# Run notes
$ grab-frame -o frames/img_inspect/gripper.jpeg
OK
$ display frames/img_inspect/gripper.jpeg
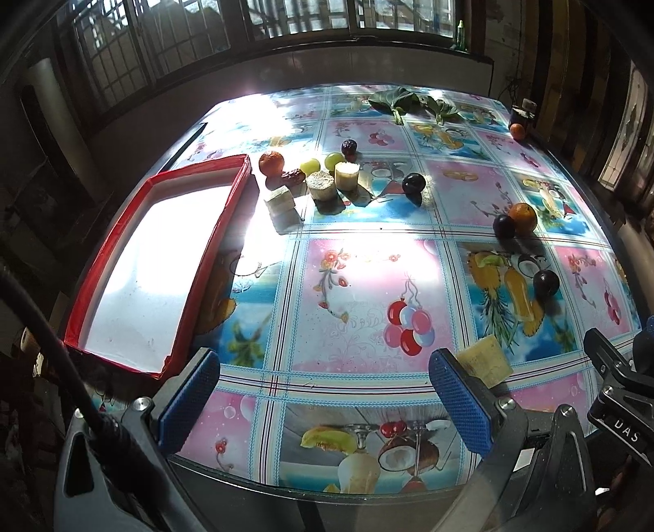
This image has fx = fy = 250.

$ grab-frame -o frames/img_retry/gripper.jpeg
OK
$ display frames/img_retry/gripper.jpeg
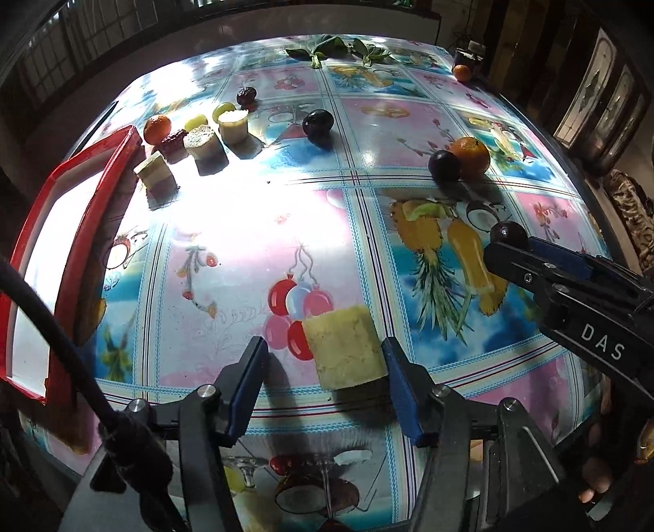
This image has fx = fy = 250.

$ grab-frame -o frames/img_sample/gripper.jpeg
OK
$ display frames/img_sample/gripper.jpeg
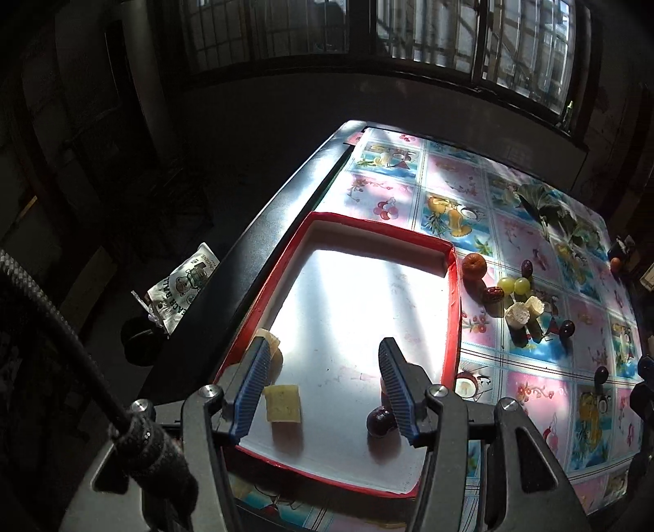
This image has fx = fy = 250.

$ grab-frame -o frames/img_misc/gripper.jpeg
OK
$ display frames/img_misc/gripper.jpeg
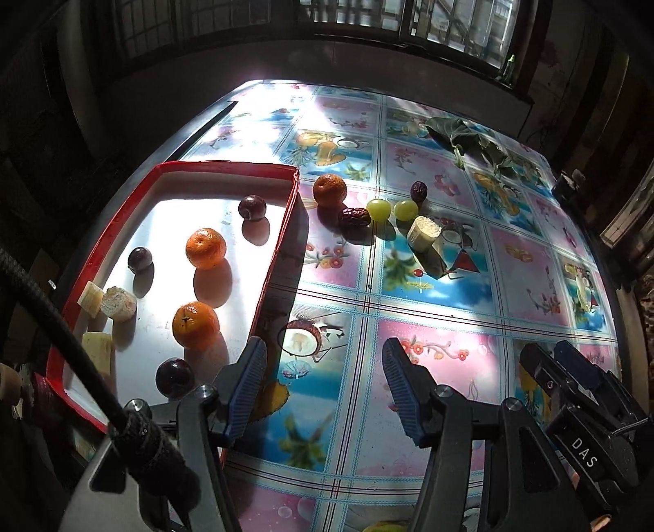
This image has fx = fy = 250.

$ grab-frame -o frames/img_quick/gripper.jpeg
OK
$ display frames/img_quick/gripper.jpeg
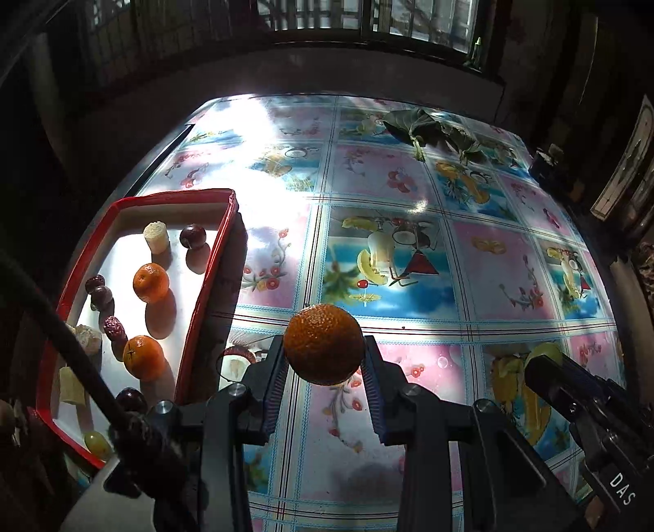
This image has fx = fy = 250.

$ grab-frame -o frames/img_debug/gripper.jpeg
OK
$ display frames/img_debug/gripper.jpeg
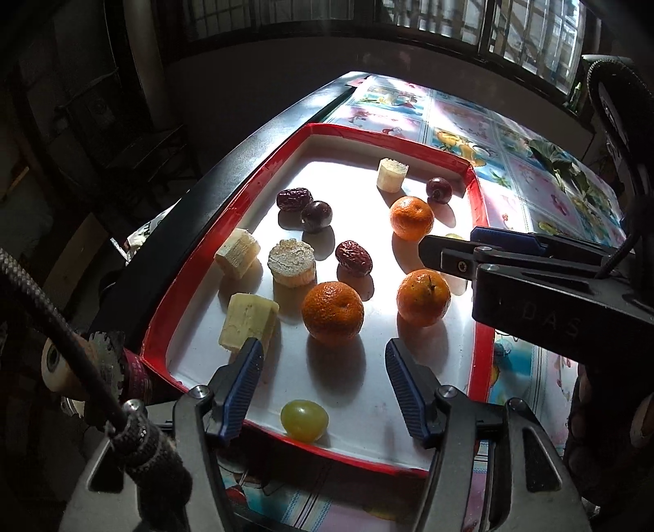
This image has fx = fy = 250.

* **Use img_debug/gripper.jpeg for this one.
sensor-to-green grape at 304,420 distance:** 11.7 cm
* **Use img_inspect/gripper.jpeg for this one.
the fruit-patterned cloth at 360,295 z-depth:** 20.5 cm
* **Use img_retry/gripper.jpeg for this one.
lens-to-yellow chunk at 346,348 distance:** 10.4 cm
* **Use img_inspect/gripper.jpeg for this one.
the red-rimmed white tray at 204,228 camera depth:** 27.4 cm
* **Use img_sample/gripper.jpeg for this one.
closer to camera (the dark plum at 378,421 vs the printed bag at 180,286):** The dark plum
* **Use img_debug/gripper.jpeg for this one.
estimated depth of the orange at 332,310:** 13.5 cm
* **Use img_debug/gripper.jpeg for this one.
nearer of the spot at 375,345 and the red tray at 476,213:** The spot at 375,345
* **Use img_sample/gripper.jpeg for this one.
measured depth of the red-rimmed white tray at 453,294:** 26.3 cm
